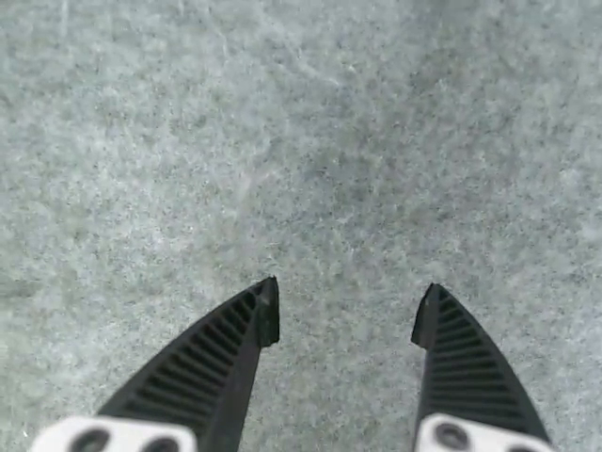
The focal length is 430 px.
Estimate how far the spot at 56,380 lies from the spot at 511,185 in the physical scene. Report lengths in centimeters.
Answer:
Close to 20.6 cm.
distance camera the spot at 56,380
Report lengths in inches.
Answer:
Around 7.2 in.
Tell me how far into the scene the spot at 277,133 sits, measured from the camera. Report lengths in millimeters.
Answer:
Looks like 170 mm.
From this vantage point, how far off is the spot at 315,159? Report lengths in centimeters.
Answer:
Looks like 17.1 cm.
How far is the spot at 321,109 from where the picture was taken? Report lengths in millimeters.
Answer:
Its depth is about 168 mm.
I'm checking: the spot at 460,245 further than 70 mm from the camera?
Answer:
yes
